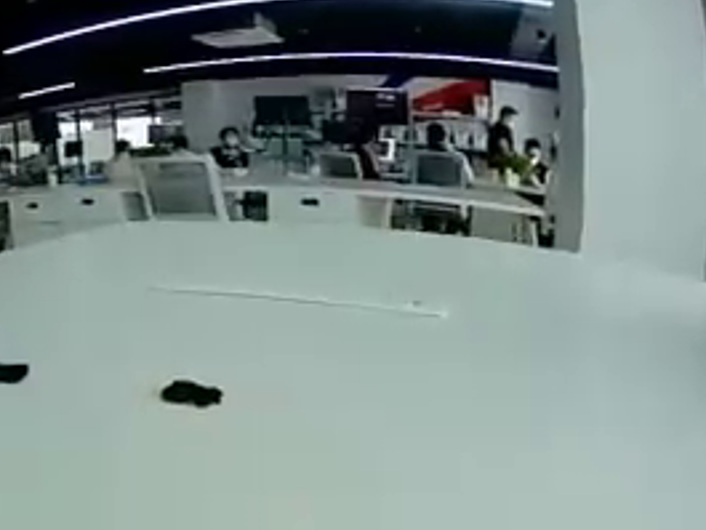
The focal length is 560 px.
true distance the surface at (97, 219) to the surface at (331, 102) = 3.28 m.
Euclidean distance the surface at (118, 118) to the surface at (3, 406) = 5.53 m.
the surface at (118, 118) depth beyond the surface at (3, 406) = 4.90 m.
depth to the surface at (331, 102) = 5.49 m.
